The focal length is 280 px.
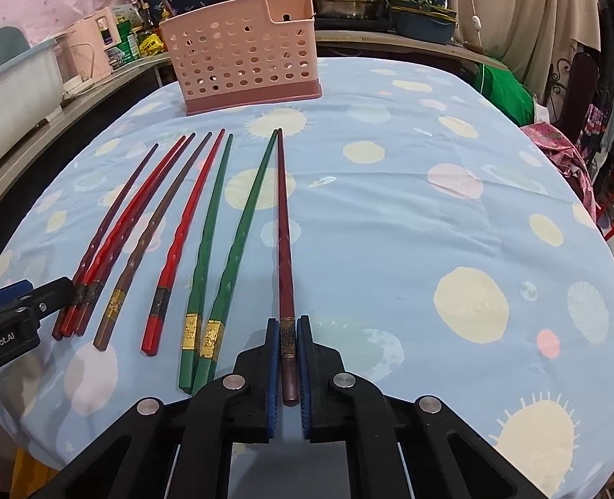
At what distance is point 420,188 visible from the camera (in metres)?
0.19

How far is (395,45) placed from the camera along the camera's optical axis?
0.61 metres

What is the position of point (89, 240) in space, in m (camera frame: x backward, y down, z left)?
(-0.182, -0.010, 0.182)

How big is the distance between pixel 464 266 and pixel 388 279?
0.161ft

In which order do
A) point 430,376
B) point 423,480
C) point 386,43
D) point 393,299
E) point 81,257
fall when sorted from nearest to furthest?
point 423,480
point 430,376
point 393,299
point 81,257
point 386,43

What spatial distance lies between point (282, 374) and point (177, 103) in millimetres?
443

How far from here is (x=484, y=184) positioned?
0.616ft

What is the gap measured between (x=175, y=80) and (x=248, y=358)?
3.330 feet

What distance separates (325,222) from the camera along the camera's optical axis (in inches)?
6.74

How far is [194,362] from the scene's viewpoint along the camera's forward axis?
0.12m

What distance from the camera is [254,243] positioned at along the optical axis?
0.539 feet

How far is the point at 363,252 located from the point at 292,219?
0.05m

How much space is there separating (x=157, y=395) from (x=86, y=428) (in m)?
0.06

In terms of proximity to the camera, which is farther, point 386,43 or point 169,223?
point 386,43

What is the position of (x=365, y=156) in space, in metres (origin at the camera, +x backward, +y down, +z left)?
(-0.216, -0.076, -0.048)

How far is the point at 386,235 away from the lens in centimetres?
16.0

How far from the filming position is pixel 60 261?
0.17 meters

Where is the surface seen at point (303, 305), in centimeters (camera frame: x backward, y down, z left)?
(-13.5, 2.8, 0.2)

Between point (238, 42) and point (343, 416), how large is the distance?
13.85 inches

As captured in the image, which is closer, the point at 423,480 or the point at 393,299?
the point at 423,480

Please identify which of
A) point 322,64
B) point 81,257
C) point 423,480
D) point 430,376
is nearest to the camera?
point 423,480

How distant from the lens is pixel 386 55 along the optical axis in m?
0.71

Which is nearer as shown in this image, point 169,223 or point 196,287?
point 196,287
